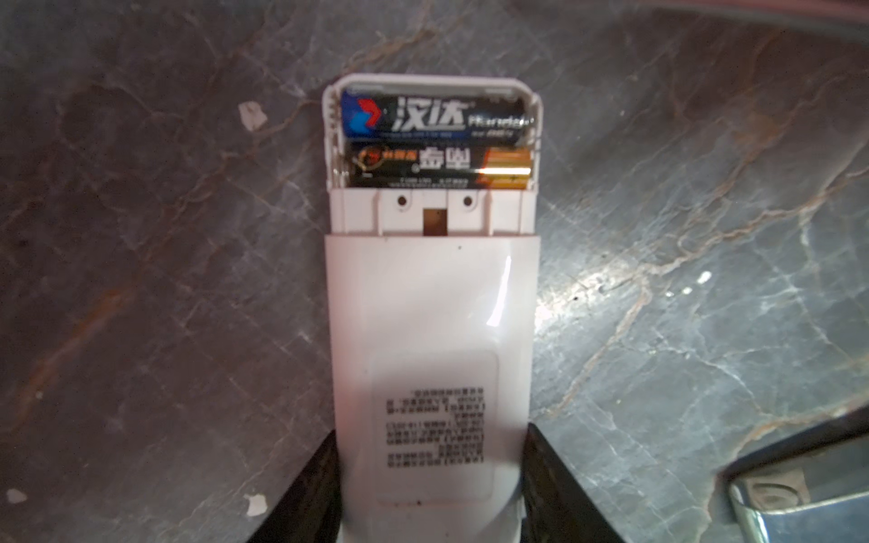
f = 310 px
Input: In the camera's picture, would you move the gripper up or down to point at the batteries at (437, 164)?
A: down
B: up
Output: B: up
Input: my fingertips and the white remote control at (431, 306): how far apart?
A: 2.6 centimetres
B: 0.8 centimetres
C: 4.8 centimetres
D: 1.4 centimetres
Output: C: 4.8 centimetres
